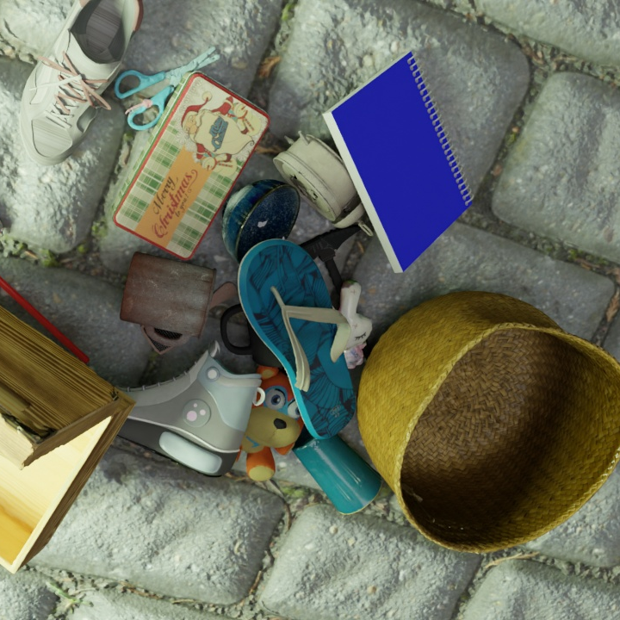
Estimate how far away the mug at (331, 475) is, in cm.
109.2
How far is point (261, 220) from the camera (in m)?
0.932
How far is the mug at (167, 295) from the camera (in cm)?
98.3
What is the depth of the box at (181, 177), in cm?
94.7
